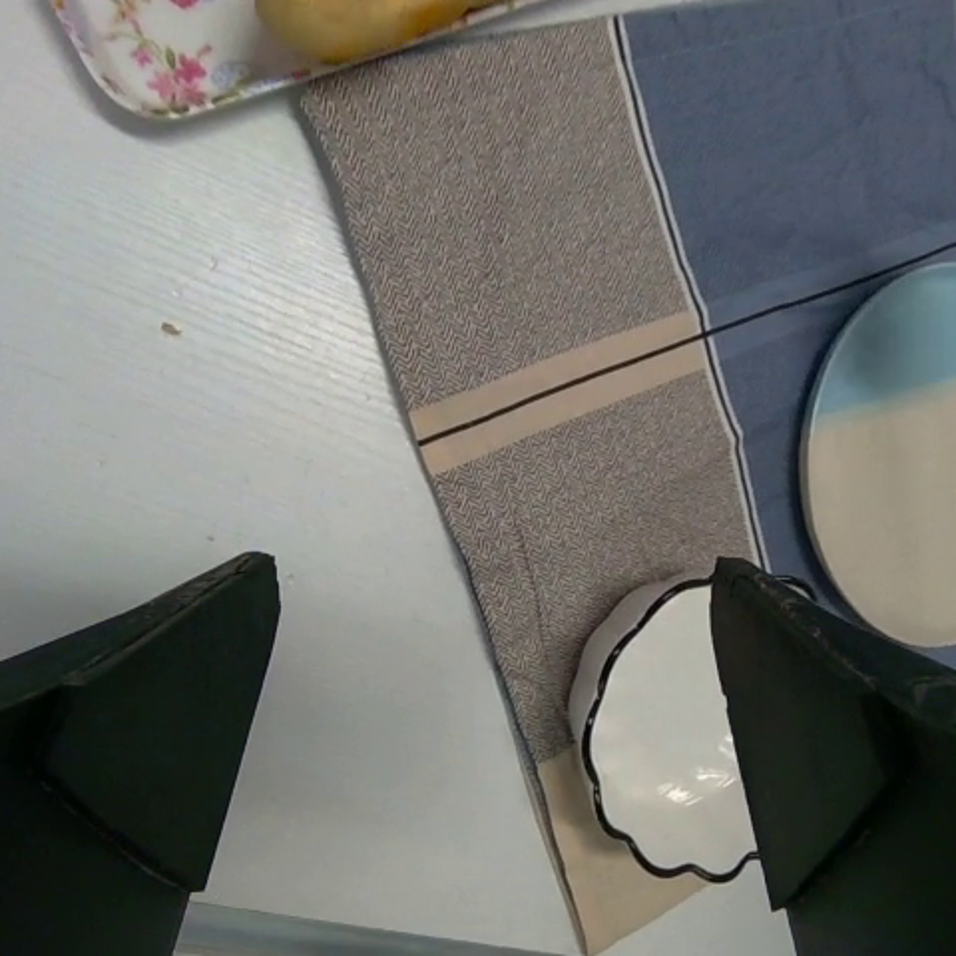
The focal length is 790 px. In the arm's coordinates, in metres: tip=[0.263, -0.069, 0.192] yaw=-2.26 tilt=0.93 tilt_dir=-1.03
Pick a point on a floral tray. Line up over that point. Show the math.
Floral tray: pixel (168, 58)
Spot straight below the gripper: (322, 515)
Error right in the image ≈ -0.056 m
Error up in the image ≈ 0.167 m
Image right, in the arm's axes = (cos(yaw), sin(yaw)) = (cos(-2.26), sin(-2.26)) = (-0.636, -0.772)
Image up, in the arm's axes = (-sin(yaw), cos(yaw)) = (0.772, -0.636)
Move = error right * image right + error up * image up = -0.056 * (-0.636, -0.772) + 0.167 * (0.772, -0.636) = (0.165, -0.063) m
New position = tip + move = (0.263, -0.069) + (0.165, -0.063) = (0.428, -0.132) m
Distance to move = sqrt(0.165^2 + (-0.063)^2) = 0.177 m
Lined up before the move (within 0.02 m)? 0.177 >= 0.02, so no
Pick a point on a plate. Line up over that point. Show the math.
Plate: pixel (943, 437)
Spot straight below the gripper: (322, 515)
Error right in the image ≈ 0.332 m
Error up in the image ≈ 0.038 m
Image right, in the arm's axes = (cos(yaw), sin(yaw)) = (cos(-2.26), sin(-2.26)) = (-0.636, -0.772)
Image up, in the arm's axes = (-sin(yaw), cos(yaw)) = (0.772, -0.636)
Move = error right * image right + error up * image up = 0.332 * (-0.636, -0.772) + 0.038 * (0.772, -0.636) = (-0.182, -0.280) m
New position = tip + move = (0.263, -0.069) + (-0.182, -0.280) = (0.081, -0.349) m
Distance to move = sqrt((-0.182)^2 + (-0.280)^2) = 0.334 m
Lined up before the move (within 0.02 m)? 0.334 >= 0.02, so no
